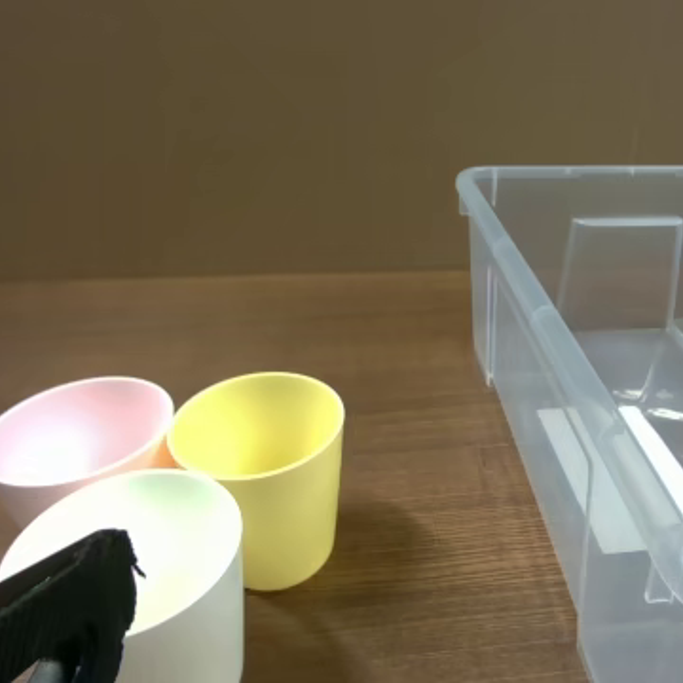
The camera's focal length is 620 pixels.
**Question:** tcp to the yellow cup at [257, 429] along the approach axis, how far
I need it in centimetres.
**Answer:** 19.1 centimetres forward.

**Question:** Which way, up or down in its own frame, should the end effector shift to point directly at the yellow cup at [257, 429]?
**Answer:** It's down.

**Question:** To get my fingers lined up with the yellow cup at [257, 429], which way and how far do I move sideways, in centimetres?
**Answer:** Just about 9.0 centimetres left.

